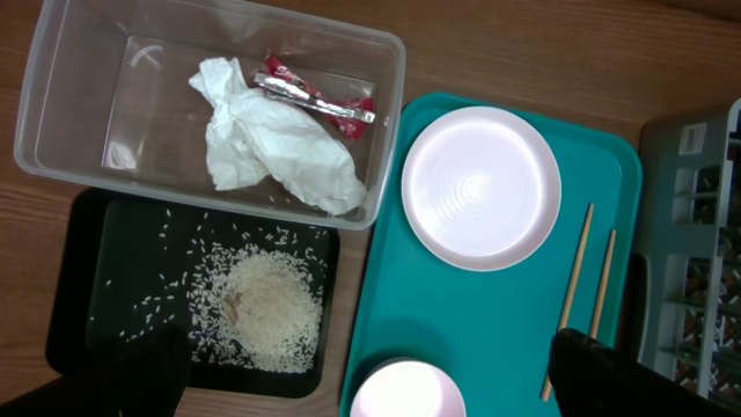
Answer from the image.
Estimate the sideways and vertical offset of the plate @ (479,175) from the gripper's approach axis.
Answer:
Move 0.126 m to the right and 0.087 m down.
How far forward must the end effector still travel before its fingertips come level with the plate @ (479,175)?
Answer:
About 0.346 m, forward only.
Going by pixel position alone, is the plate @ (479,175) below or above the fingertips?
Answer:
In the photo, the plate @ (479,175) is above the fingertips.
